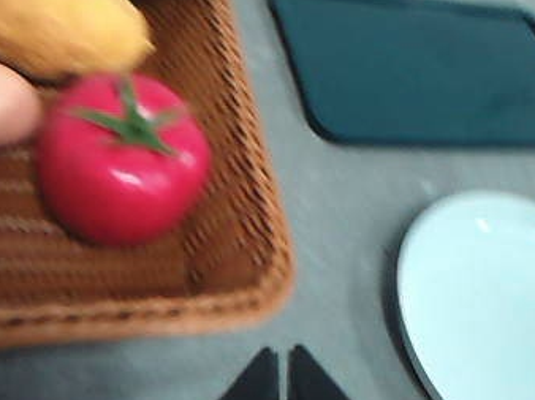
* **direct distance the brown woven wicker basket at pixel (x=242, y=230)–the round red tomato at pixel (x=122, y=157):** 7.0 cm
